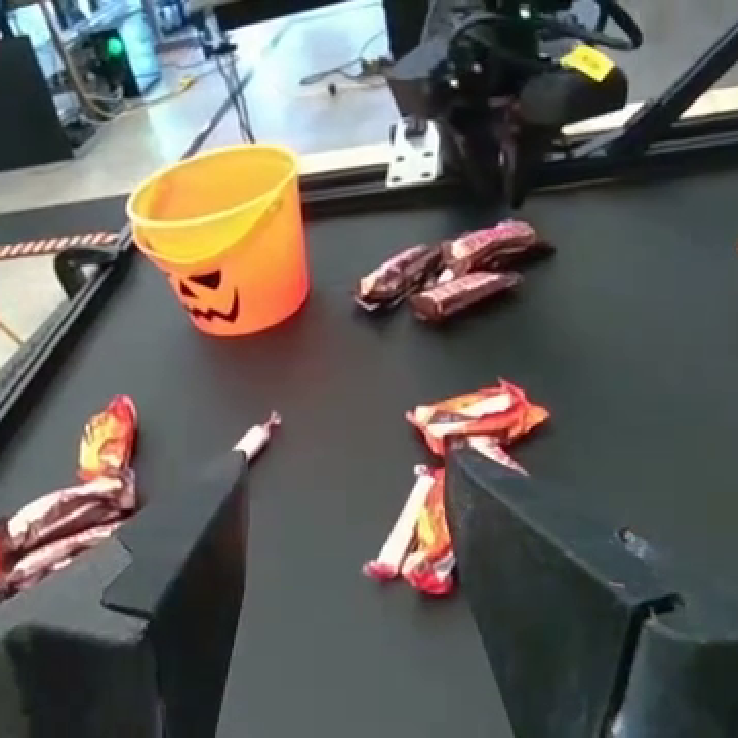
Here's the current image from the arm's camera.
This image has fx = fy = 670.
If this picture were rotated 180 degrees, would the brown-red candy bar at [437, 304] end up to the left or right of the orange-red packet at [109, 429]?
Options: right | left
Answer: left
If the brown-red candy bar were pushed toward the left edge of the photo, would it get horizontally farther from the orange-red packet at [109, 429]?
Options: no | yes
Answer: no
If a waterline drawn on the image rose steadily from its bottom edge, which of the orange-red packet at [109, 429] or the brown-red candy bar would it reach first?
Options: the orange-red packet | the brown-red candy bar
Answer: the orange-red packet
